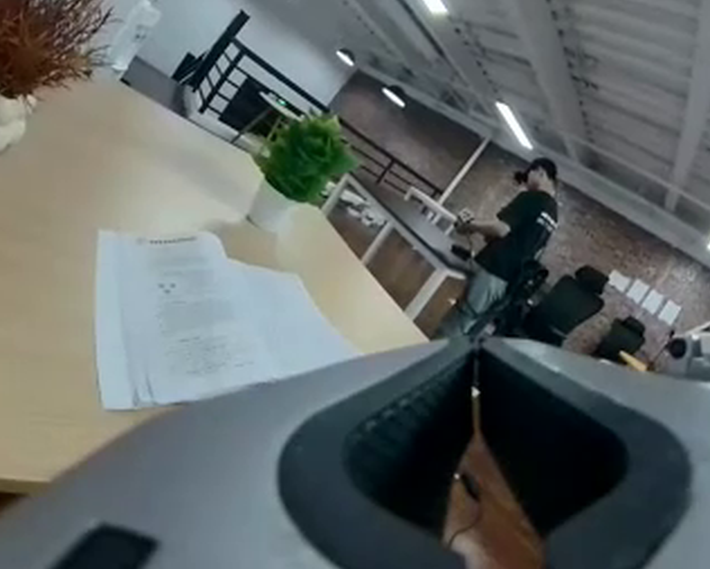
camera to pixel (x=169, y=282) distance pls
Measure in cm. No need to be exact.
44 centimetres
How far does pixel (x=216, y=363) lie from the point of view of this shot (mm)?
380 millimetres
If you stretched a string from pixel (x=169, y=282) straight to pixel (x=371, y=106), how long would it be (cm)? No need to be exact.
532 centimetres
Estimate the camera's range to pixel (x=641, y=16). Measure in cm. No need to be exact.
128 centimetres
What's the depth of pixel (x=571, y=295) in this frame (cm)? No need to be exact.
243 centimetres
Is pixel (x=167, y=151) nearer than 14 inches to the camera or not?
no
